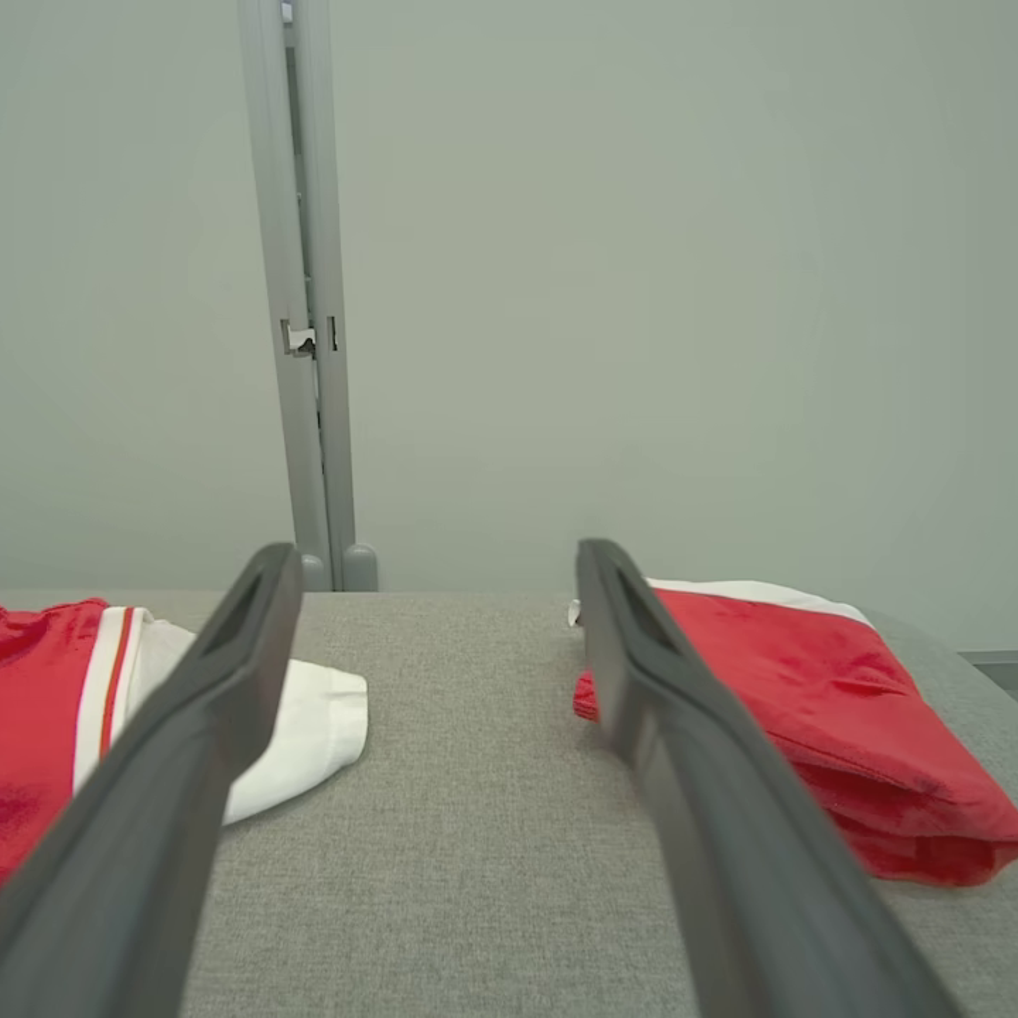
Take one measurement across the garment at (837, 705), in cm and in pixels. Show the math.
Real size: about 15.6 cm
Endpoints: (741, 583), (976, 882)
Apparent size = sqrt((976 - 741)^2 + (882 - 583)^2) = 380 px
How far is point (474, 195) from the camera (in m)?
0.64
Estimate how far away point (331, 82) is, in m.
0.60
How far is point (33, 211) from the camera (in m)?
0.64
